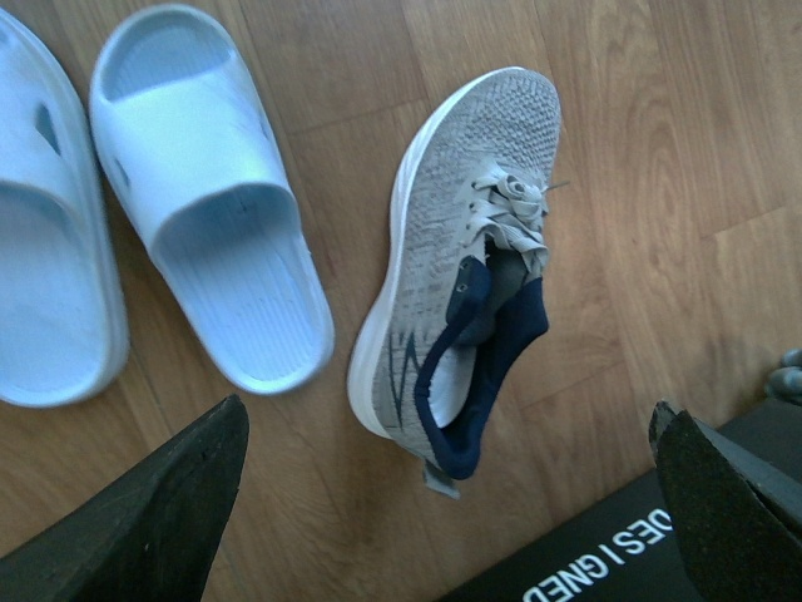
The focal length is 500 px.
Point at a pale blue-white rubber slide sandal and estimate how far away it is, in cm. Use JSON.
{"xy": [184, 141], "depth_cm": 26.3}
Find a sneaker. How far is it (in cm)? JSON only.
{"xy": [458, 310], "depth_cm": 26.1}
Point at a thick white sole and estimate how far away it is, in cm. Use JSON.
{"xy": [366, 356], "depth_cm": 32.7}
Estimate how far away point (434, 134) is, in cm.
32.3
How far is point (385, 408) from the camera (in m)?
0.299
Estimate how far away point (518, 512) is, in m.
0.414
